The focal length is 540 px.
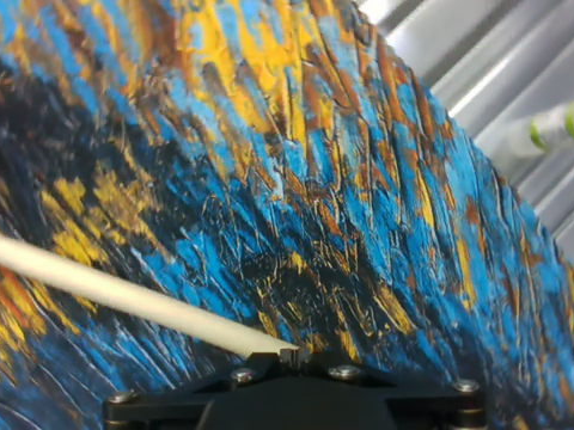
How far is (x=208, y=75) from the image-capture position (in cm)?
29.1

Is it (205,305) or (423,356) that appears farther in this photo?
(423,356)

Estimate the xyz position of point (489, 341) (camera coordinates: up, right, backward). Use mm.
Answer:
(-75, 120, -318)

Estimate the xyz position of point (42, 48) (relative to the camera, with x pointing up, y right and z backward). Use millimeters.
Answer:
(84, -124, -278)

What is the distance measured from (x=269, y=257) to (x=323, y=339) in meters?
0.055

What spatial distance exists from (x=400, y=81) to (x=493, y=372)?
179 mm

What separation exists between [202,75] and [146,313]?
0.421 feet

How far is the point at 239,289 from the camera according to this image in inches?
11.58

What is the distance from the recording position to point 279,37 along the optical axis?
298 millimetres

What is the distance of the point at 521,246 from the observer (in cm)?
32.1

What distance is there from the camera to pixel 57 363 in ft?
0.915

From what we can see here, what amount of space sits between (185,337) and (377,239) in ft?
0.387

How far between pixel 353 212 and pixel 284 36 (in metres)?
0.105

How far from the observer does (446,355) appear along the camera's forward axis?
314 mm

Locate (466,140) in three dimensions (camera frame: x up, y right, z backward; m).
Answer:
(0.044, 0.106, -0.315)

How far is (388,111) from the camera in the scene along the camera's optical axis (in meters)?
0.308

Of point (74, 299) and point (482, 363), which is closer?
point (74, 299)

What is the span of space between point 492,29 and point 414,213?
0.121 metres

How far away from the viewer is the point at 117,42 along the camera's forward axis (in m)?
0.284

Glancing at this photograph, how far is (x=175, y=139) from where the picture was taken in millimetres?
289

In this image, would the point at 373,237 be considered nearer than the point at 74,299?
No
